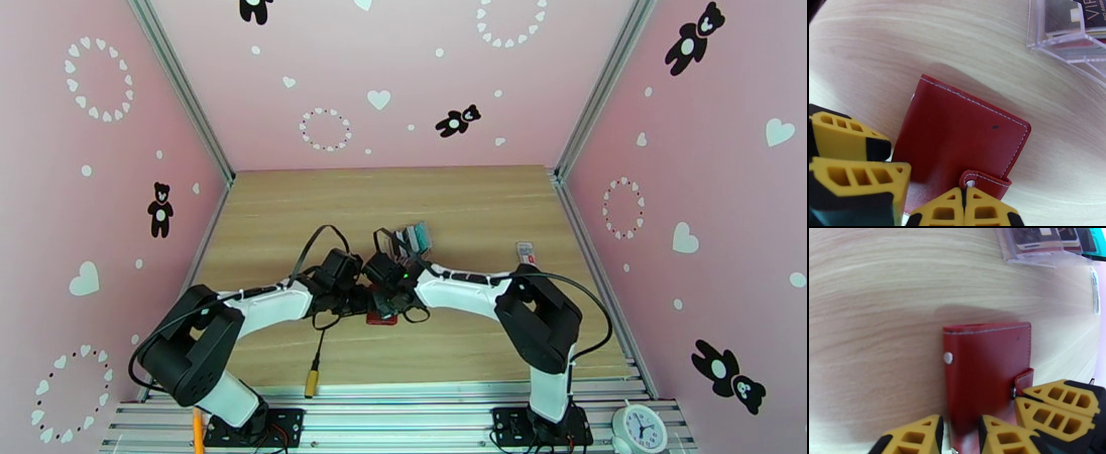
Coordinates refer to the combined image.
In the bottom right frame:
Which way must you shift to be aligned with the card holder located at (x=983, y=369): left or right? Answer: Confirmed: right.
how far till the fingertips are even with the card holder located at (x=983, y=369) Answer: It's 1.6 cm.
